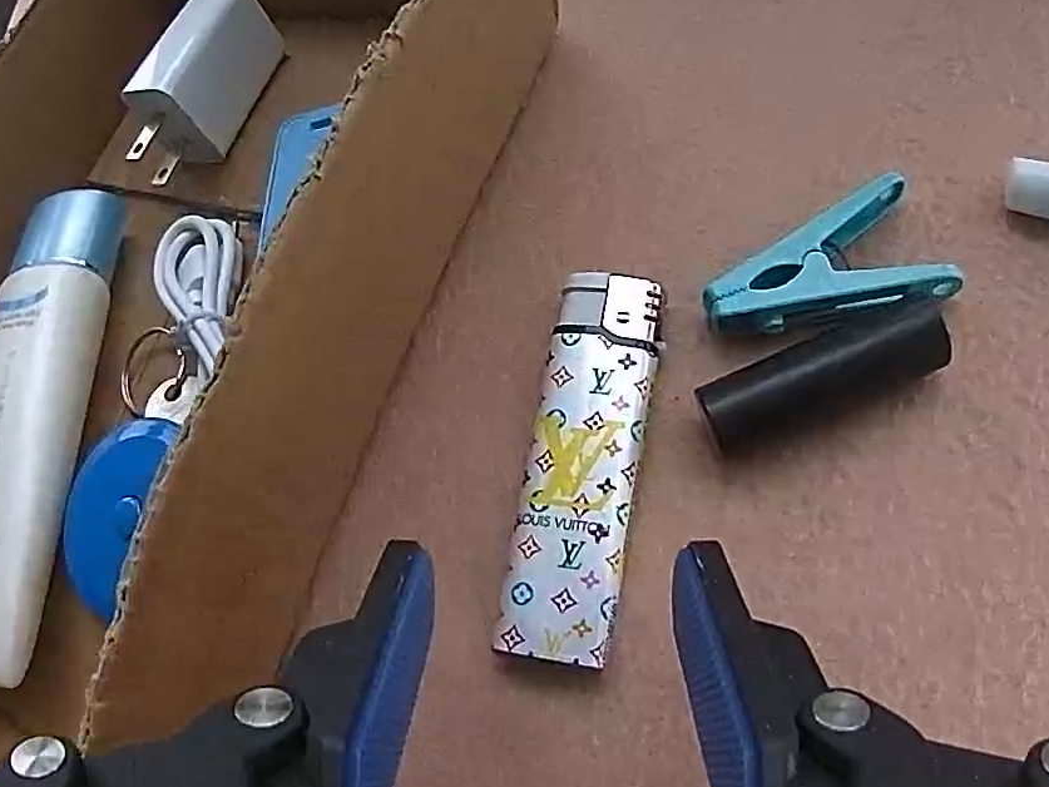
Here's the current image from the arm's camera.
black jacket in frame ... No.
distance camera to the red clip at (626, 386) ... Not in the image.
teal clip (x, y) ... (824, 258)
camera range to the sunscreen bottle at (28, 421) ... 6.5 in.
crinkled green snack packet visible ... No.
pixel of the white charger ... (203, 77)
